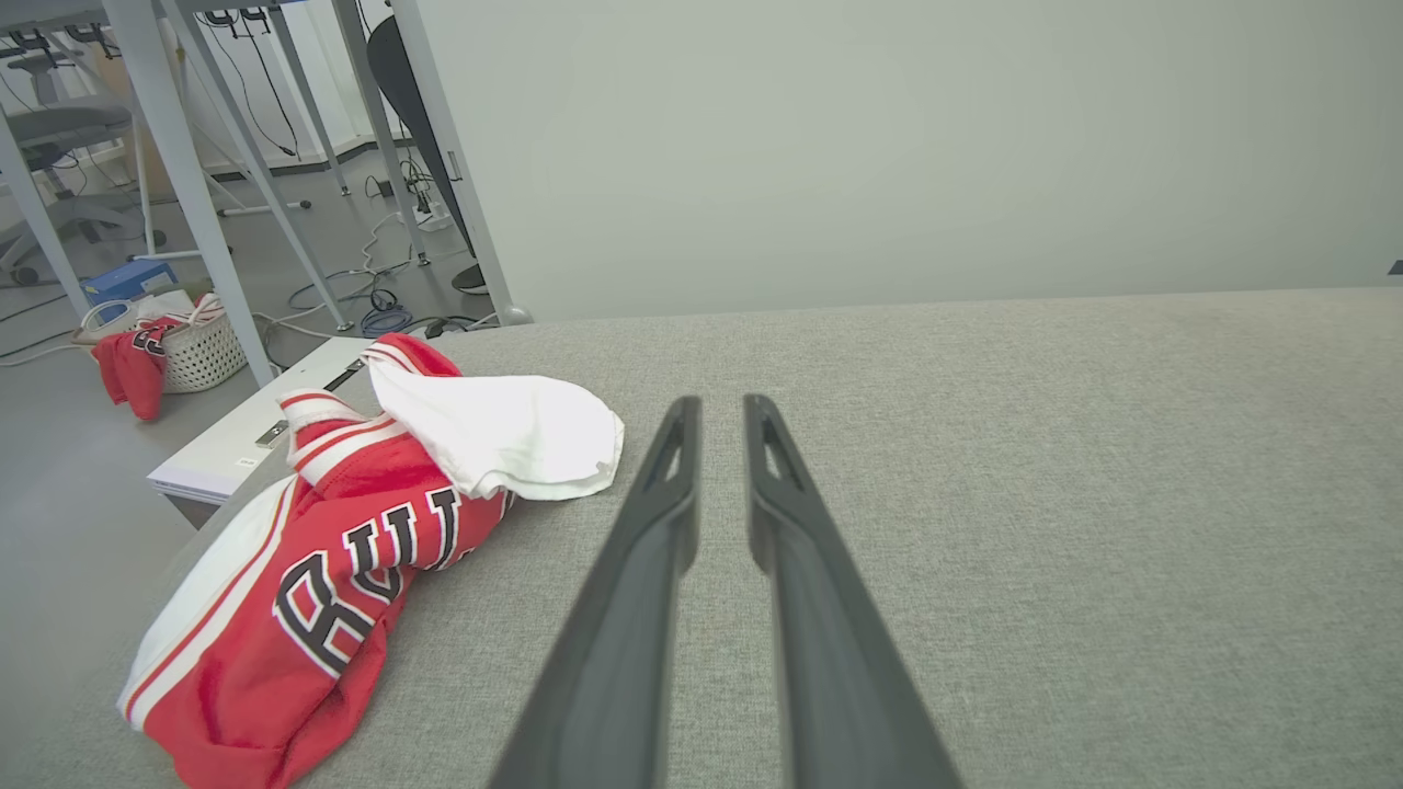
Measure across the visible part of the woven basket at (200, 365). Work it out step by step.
Actual size ≈ 13.9 cm
Endpoints: (186, 325), (209, 388)
Size in pixels = sqrt((209 - 186)^2 + (388 - 325)^2) = 67 px
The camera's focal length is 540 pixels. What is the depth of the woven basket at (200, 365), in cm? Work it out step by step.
Distance from the camera = focal length * actual size / size in pixels = 540 * 13.9 / 67 = 112.0 cm
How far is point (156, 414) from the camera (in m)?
1.043
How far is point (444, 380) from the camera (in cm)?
28.9
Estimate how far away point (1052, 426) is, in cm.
30.4
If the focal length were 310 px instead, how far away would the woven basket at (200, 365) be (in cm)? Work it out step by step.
Distance from the camera = focal length * actual size / size in pixels = 310 * 13.9 / 67 = 64.3 cm
